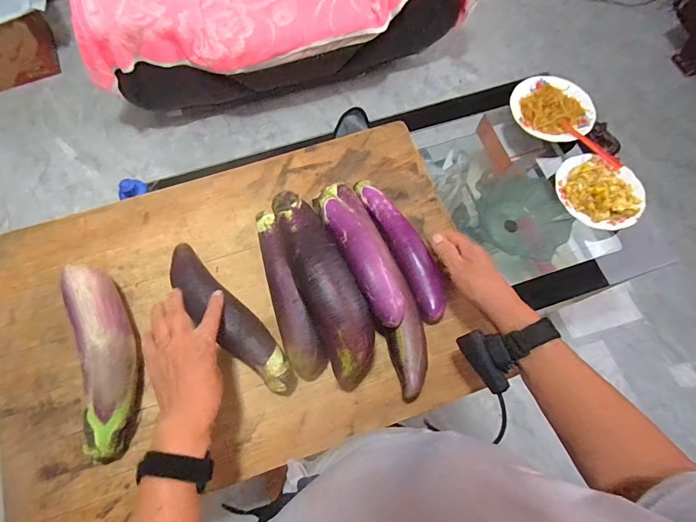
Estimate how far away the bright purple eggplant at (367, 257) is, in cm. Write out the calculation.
Endpoints: (329, 186), (401, 323)
Actual span ≈ 19.7 cm
Span in the image = √((401 − 329)² + (323 − 186)²) = 155 px
Focal length ≈ 410 px
Depth = focal length × actual span / span in the image = 410 × 19.7 / 155 = 52.1 cm
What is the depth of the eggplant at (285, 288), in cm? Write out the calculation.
Endpoints: (256, 218), (316, 380)
Actual span ≈ 22.8 cm
Span in the image = √((316 − 256)² + (380 − 218)²) = 173 px
Depth = focal length × actual span / span in the image = 410 × 22.8 / 173 = 54.0 cm
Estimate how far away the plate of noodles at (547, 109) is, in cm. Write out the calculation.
Endpoints: (509, 108), (595, 108)
Actual span ≈ 22.2 cm
Span in the image = 595 − 509 = 86 px
Depth = focal length × actual span / span in the image = 410 × 22.2 / 86 = 105.8 cm
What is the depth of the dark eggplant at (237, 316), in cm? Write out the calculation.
Endpoints: (170, 261), (292, 390)
Actual span ≈ 23.3 cm
Span in the image = √((292 − 170)² + (390 − 261)²) = 178 px
Depth = focal length × actual span / span in the image = 410 × 23.3 / 178 = 53.7 cm
